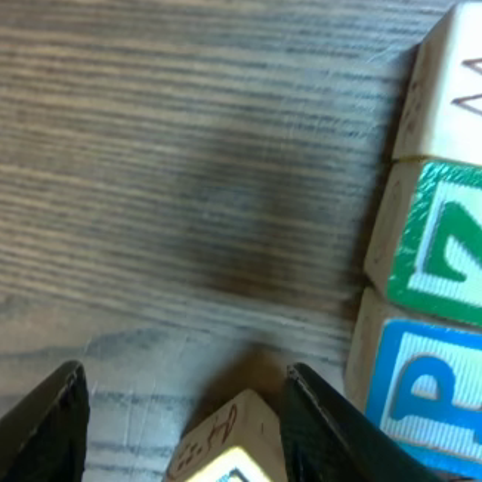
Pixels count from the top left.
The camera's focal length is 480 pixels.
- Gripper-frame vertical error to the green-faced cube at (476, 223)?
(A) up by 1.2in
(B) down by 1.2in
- A
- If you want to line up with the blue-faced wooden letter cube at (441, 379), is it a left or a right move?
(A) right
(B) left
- A
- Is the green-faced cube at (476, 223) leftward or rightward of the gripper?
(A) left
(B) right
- B
